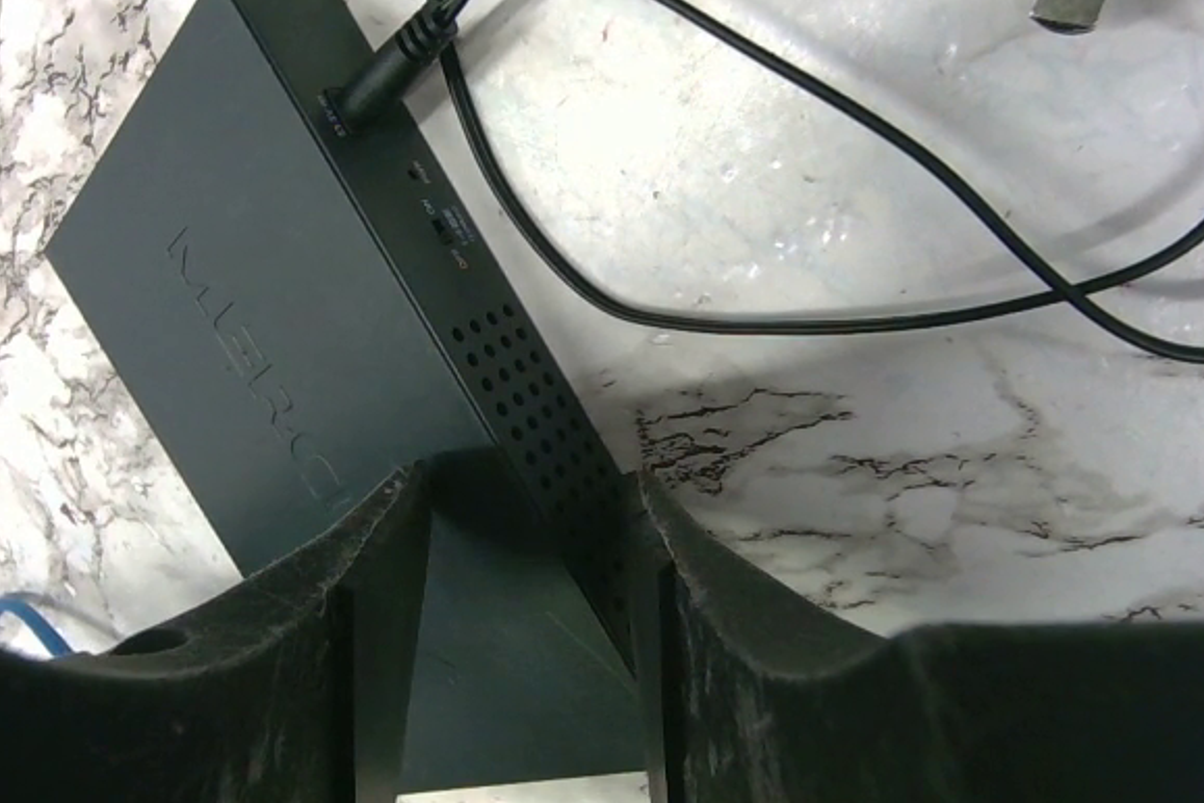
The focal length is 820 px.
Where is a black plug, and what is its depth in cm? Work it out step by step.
Location: (412, 50)
Opposite edges: (331, 120), (452, 18)
Apparent span = sqrt((452 - 331)^2 + (120 - 18)^2) = 158 px
True span ≈ 2.7 cm
Depth = focal length * true span / apparent span = 820 * 2.7 / 158 = 14.0 cm
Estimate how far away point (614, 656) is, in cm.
14.3
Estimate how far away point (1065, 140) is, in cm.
10.2
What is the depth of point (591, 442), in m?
0.155
